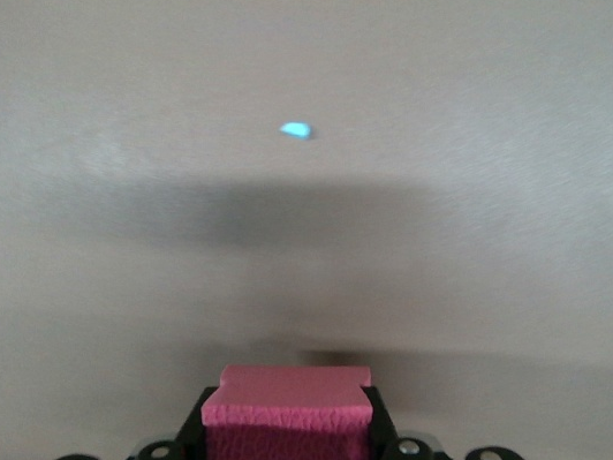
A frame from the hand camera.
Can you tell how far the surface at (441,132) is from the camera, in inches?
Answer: Approximately 7.5 in.
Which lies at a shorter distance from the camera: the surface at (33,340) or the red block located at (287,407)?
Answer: The red block located at (287,407).
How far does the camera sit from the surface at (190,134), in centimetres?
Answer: Maybe 21.4 cm.
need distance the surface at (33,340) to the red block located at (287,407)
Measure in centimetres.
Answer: It's about 18.4 cm.
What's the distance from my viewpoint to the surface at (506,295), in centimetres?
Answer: Its depth is about 18.9 cm.
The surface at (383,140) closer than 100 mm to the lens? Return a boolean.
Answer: false
